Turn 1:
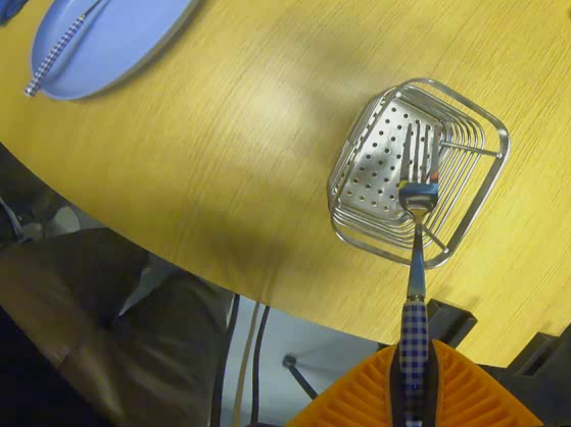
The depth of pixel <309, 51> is 23.5cm.
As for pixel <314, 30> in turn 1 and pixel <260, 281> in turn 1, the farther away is pixel <260, 281> in turn 1.
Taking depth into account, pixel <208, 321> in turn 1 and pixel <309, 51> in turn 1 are 53.6cm apart.
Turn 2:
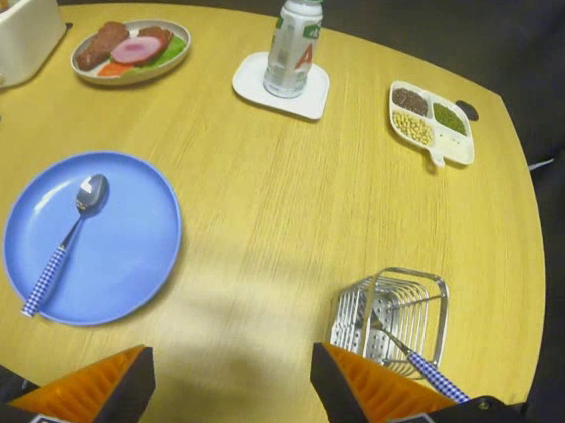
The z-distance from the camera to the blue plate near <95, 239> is 30.0cm.
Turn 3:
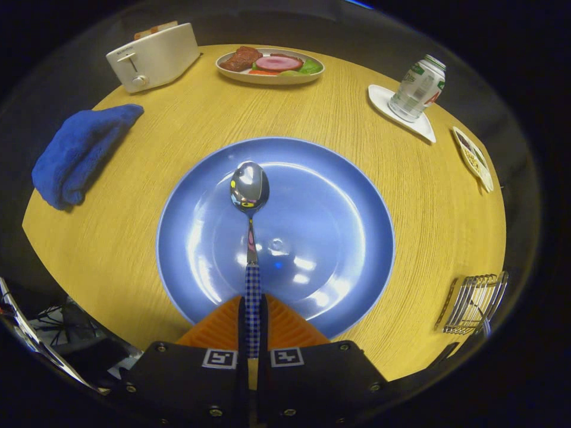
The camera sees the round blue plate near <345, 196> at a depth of 18.6cm.
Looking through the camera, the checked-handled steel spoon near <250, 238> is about 15.9cm away.
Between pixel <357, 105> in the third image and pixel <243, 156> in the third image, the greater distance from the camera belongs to pixel <357, 105> in the third image.
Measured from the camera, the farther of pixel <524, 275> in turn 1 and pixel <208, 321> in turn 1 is pixel <208, 321> in turn 1.
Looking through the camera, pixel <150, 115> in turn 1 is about 26.0cm away.
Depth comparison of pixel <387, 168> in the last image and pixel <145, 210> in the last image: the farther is pixel <387, 168> in the last image.
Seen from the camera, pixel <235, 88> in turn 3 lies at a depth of 24.0cm.
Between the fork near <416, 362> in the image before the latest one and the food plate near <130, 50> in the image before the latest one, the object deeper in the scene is the food plate.
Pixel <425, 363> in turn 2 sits 20.8cm from the camera.
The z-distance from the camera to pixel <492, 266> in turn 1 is 26.9cm.
